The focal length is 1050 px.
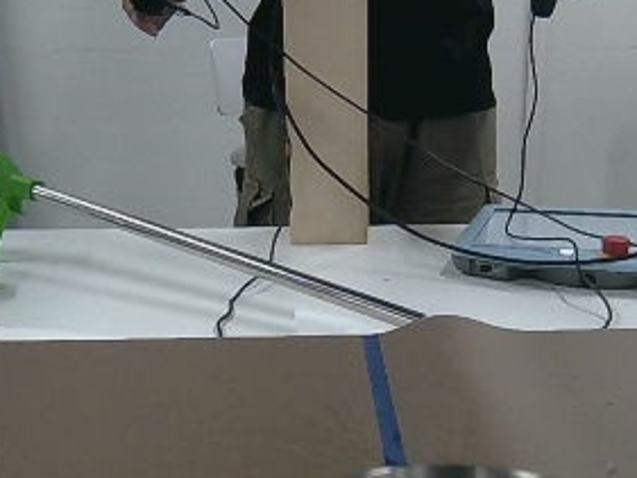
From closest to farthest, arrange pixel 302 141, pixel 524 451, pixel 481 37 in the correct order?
pixel 524 451, pixel 302 141, pixel 481 37

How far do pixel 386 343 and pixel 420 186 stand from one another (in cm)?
97.2

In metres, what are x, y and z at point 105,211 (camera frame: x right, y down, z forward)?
(-0.220, -0.027, 1.115)

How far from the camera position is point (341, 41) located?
121.3 cm

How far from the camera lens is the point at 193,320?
1.008 m

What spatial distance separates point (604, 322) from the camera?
3.225 ft

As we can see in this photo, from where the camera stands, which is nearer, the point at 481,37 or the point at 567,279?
the point at 567,279

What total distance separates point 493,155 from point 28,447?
1.214 m

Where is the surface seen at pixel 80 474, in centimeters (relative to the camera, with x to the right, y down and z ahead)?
(-11.0, 10.9, 48.3)

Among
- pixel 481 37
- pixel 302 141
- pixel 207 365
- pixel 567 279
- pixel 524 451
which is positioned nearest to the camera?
pixel 524 451

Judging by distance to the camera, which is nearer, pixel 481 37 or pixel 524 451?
pixel 524 451

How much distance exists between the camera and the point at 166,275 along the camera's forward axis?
45.27 inches

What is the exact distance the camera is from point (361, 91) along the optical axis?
122.4 centimetres

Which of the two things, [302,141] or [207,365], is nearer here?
[207,365]

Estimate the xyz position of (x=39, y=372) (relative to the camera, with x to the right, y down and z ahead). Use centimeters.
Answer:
(-16.0, 7.7, 60.8)

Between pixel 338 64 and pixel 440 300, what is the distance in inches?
12.61

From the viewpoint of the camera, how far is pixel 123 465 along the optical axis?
49.2 centimetres

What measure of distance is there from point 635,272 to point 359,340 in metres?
0.510

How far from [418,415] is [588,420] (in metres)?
0.087

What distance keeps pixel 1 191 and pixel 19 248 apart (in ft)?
0.339

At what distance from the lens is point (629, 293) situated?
1063mm

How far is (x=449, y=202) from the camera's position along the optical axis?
1.604 metres

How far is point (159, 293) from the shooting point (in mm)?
1088
